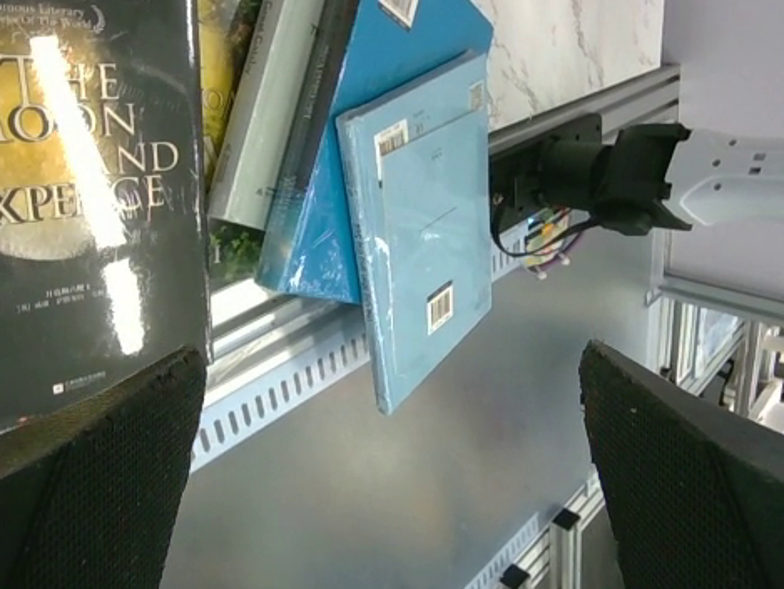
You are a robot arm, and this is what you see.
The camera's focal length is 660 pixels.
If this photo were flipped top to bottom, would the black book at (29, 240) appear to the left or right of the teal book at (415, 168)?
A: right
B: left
B
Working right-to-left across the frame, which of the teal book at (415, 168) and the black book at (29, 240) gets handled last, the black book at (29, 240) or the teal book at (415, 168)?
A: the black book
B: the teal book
A
